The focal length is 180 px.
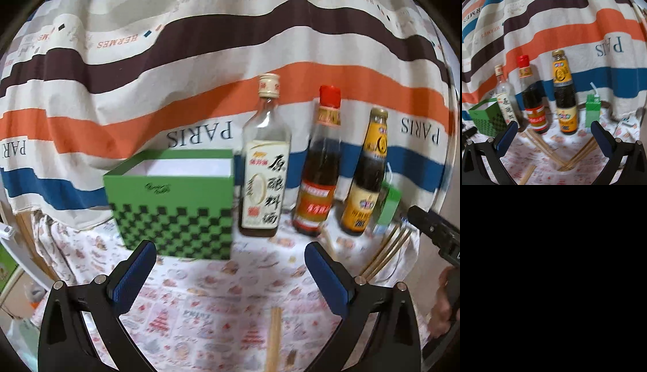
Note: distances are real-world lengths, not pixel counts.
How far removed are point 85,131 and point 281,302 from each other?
0.491m

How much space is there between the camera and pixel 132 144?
0.248m

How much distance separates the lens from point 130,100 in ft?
0.658

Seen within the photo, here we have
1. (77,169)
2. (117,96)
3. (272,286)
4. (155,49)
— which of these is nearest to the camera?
(155,49)

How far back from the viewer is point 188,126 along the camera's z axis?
29.8 centimetres

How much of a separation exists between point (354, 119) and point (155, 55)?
317 mm

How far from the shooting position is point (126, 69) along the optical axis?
19.9cm

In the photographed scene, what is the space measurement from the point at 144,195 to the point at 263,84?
209mm

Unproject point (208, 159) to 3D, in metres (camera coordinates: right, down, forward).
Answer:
(-0.038, -0.056, 0.312)

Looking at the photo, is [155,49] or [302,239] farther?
[302,239]

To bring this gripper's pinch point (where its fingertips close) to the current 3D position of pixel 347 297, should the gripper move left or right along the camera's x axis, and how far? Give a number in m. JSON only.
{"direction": "right", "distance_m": 0.051}

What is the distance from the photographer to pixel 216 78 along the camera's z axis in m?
0.235

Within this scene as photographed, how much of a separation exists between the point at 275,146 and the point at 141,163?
24.0 cm

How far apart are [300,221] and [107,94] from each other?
39.8 cm

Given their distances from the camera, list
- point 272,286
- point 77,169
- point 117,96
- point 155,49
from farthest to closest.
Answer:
point 272,286 > point 77,169 > point 117,96 > point 155,49

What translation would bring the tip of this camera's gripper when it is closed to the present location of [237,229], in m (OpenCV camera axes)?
(0.015, 0.033, 0.171)

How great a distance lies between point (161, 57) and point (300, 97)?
20.3 centimetres

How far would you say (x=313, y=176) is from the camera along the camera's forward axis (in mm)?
252

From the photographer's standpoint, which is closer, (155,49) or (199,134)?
(155,49)

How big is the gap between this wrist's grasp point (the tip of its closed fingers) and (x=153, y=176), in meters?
0.115

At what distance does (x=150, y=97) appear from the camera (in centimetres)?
20.4

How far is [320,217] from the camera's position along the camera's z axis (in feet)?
0.879

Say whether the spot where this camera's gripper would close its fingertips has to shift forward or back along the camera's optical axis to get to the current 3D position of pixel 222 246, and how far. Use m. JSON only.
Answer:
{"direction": "forward", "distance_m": 0.100}

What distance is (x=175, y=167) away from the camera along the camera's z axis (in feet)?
1.043

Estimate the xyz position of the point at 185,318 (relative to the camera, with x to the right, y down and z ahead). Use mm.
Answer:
(-83, 246, 267)

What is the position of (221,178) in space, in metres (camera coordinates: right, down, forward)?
(-0.008, -0.013, 0.187)

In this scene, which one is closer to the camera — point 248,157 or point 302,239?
point 248,157
